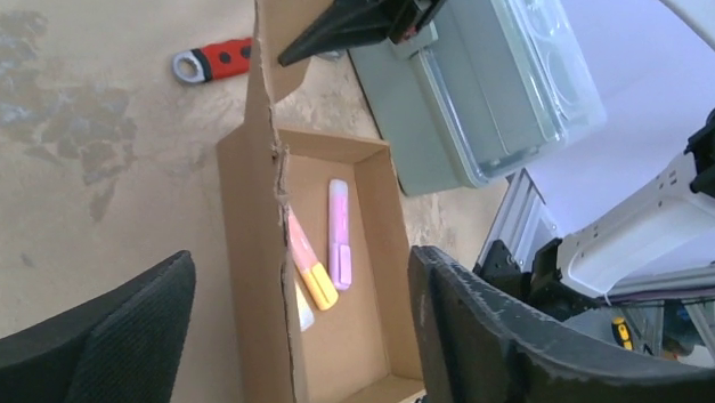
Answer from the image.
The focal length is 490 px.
[INFO] L/R of the pink marker located at 339,240 w.r.t. gripper: right
[INFO] the translucent orange plastic highlighter located at 311,271 fingertip range: 13 in
